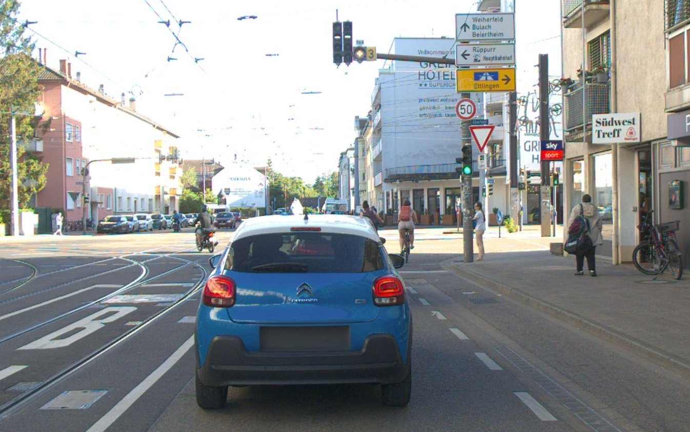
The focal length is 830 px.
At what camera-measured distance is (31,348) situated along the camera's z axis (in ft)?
31.3

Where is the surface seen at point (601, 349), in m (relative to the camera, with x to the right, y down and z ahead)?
(2.82, 1.40, 8.95)

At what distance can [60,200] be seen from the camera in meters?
70.1

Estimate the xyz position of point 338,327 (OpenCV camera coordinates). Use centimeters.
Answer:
(-5, 77, 606)

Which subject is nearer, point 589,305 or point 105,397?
point 105,397

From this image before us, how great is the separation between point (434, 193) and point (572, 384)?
6463cm

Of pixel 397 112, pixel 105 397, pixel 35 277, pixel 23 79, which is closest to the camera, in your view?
pixel 105 397

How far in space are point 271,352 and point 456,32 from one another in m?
18.4

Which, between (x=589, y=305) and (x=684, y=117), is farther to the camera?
(x=684, y=117)

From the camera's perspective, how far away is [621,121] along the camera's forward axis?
1730 centimetres

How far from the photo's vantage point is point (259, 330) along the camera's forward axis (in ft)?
19.9

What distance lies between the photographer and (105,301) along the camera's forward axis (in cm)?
1464

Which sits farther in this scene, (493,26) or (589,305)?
(493,26)

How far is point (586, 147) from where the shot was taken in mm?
21097

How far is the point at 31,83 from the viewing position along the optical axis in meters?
69.9

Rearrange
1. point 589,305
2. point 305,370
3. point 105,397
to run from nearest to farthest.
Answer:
point 305,370 → point 105,397 → point 589,305

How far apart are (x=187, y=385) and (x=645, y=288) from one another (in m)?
8.94

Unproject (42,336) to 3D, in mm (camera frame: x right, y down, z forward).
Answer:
(-3712, 1411, 10428)

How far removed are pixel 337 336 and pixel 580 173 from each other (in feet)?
59.5

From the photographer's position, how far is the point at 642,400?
658cm

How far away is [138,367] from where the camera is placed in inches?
330

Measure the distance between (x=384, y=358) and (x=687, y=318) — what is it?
5.65 meters

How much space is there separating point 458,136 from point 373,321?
227ft
